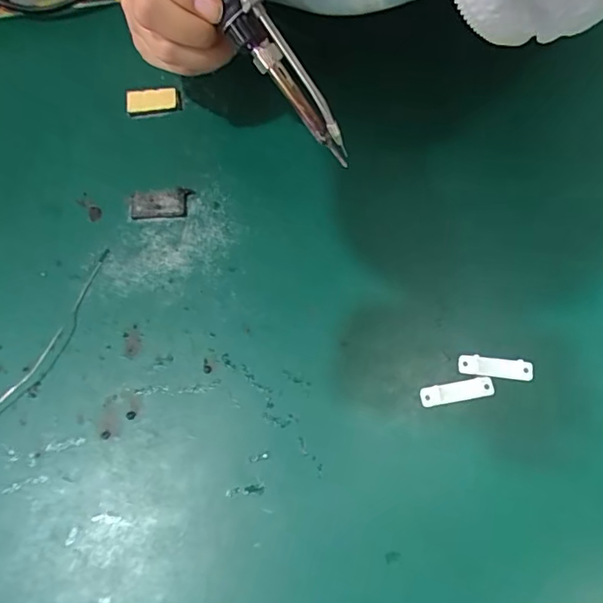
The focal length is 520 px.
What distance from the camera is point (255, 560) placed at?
0.24m

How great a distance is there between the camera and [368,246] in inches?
11.26

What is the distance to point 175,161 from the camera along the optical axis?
311mm

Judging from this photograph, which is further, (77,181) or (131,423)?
(77,181)

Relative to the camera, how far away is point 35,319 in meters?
0.28

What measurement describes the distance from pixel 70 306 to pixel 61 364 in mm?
32

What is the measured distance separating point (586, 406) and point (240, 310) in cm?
18.7

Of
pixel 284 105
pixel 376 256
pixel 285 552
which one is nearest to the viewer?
pixel 285 552

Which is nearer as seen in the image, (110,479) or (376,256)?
(110,479)

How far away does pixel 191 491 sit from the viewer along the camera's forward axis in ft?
0.83

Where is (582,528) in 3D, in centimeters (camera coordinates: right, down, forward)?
(13.5, 10.9, 24.9)

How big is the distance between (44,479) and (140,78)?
0.780ft

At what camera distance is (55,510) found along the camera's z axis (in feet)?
0.83

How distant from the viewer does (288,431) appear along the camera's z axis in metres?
0.26

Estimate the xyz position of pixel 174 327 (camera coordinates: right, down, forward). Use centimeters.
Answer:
(-6.8, 1.4, 27.8)

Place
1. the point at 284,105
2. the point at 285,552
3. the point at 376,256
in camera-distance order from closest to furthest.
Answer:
1. the point at 285,552
2. the point at 376,256
3. the point at 284,105

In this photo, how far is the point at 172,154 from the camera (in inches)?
12.29

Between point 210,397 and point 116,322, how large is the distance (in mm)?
67

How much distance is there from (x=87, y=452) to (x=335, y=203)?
0.610 feet

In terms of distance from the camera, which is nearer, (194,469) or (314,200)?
(194,469)

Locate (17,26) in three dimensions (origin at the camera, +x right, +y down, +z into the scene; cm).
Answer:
(-18.2, -17.6, 33.3)

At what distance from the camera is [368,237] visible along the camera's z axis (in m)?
0.29

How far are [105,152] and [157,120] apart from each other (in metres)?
0.04
